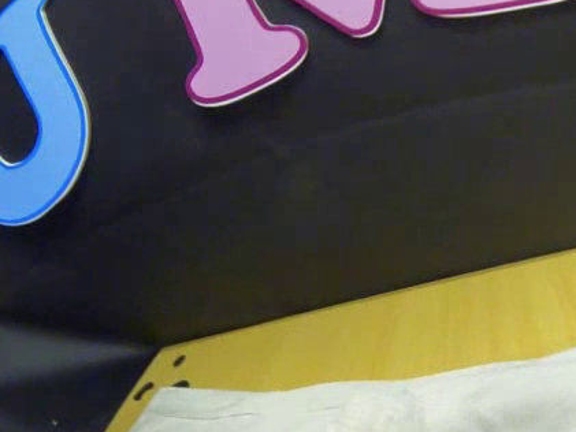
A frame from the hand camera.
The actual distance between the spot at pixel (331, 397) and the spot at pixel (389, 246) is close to 205 millimeters.
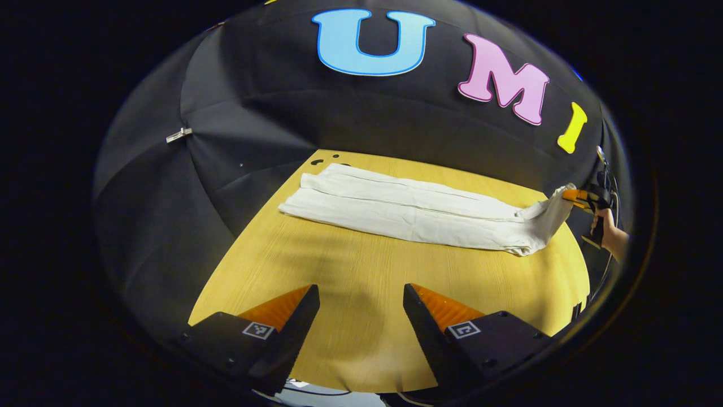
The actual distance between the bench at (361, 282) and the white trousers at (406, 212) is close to 221 millimeters.
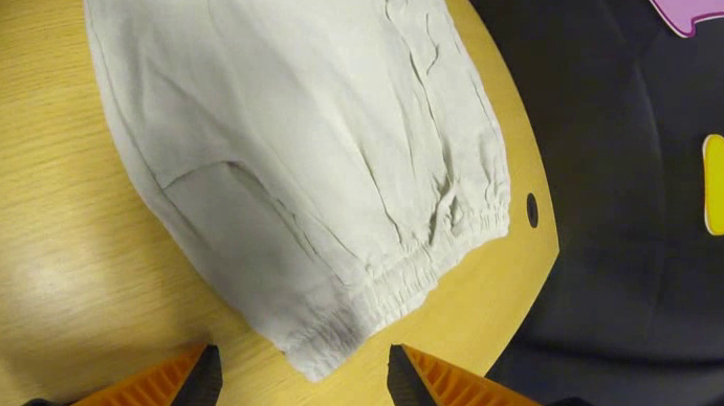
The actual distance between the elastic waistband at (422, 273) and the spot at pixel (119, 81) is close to 213 millimeters.
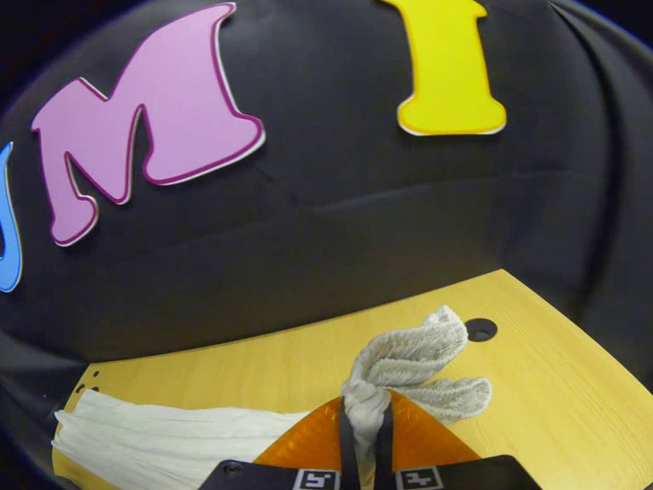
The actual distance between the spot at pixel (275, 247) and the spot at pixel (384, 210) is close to 157 millimeters.
